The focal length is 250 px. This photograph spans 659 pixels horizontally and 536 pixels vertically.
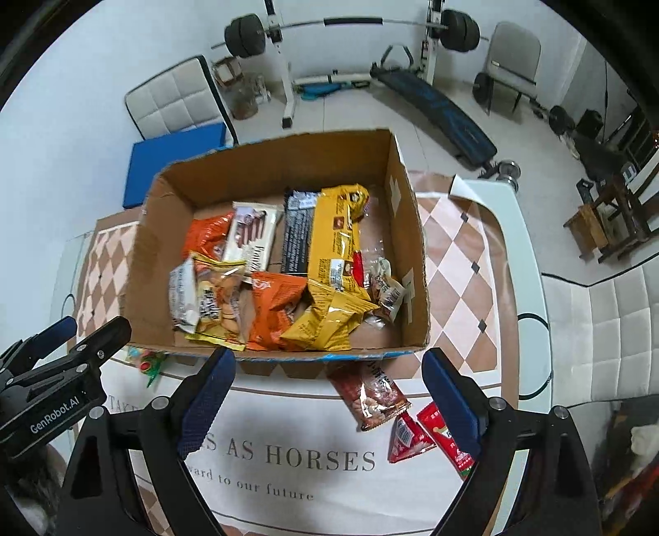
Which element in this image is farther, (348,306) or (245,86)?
(245,86)

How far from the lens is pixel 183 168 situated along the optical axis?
12.38 inches

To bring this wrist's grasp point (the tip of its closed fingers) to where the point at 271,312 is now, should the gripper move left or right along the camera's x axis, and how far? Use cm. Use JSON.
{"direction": "left", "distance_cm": 6.6}

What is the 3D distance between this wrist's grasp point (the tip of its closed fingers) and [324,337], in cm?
15.4

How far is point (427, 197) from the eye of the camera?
377mm

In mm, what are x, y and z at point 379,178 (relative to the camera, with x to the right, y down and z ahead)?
(83, -162, 368)

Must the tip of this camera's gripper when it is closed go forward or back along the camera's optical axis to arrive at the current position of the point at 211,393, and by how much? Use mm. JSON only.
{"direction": "back", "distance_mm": 45}

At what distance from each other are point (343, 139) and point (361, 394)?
32.6 centimetres

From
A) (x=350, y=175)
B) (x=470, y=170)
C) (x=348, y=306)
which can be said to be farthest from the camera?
(x=470, y=170)

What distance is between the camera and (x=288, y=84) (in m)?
1.47

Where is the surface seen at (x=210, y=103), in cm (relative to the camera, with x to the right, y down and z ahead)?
(-46.9, -72.4, 76.3)

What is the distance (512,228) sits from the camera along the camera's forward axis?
35.1 cm

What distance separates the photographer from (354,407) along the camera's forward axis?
0.943 ft

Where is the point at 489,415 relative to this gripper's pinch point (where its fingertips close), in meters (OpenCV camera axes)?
(0.052, 0.007, -0.068)

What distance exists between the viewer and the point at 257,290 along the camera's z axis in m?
0.31

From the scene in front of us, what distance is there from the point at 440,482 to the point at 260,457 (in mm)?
262

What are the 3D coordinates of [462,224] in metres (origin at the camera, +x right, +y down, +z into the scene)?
(0.219, -0.091, 0.357)

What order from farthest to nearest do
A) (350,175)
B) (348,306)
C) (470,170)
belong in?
(470,170)
(350,175)
(348,306)

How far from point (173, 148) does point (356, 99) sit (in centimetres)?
151.2

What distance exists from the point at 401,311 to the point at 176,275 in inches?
12.25

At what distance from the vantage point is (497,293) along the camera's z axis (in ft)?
1.05

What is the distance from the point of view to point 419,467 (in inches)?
10.29

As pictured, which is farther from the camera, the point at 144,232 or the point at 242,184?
the point at 242,184

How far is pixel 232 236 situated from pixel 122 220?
0.39m

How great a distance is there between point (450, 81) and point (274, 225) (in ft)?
8.55

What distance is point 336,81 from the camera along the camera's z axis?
1.59 metres
